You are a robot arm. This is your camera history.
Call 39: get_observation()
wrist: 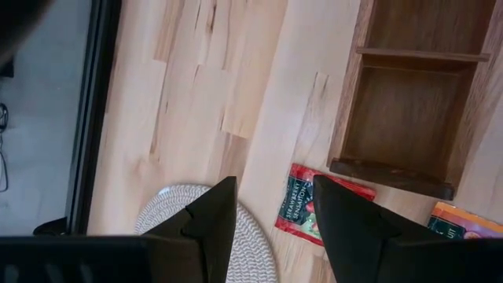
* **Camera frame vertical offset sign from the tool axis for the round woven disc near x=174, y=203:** down
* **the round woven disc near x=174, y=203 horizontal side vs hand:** left
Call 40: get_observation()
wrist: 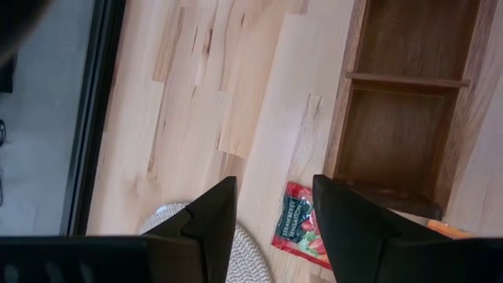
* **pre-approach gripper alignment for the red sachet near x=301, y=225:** right: 34 millimetres; down: 96 millimetres
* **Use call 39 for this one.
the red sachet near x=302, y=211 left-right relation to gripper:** right
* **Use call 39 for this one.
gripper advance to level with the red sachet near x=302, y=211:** 104 millimetres
